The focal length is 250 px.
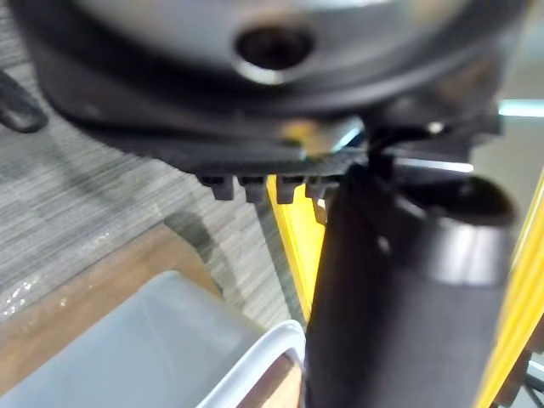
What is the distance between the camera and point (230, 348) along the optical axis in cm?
32.4

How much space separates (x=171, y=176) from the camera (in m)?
0.739

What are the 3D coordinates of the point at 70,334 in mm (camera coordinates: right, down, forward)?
(-379, 206, 455)

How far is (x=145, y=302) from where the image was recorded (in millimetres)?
462

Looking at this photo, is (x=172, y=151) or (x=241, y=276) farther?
(x=241, y=276)

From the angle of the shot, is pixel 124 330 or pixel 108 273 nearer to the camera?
pixel 124 330

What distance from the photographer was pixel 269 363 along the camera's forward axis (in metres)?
0.303

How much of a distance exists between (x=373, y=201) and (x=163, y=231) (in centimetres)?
70.7

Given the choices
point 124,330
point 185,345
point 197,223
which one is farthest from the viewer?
point 197,223

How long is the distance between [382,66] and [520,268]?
453 millimetres

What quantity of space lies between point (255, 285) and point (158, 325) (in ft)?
2.559

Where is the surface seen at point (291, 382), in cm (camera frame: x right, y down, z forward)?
(1.3, 21.0, 32.8)

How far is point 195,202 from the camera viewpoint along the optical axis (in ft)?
2.691

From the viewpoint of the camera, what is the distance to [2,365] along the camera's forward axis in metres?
0.444

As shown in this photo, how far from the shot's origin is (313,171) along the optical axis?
0.072 metres

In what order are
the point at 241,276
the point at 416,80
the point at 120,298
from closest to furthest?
the point at 416,80
the point at 120,298
the point at 241,276

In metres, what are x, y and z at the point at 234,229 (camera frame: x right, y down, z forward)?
(-0.182, 0.042, 0.969)

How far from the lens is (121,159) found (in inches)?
25.14

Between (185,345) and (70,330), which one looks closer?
(185,345)

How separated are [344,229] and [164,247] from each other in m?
0.629

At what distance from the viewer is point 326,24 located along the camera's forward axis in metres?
0.037

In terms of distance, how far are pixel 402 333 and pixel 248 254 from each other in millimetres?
1044

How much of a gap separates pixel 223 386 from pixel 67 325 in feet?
1.298
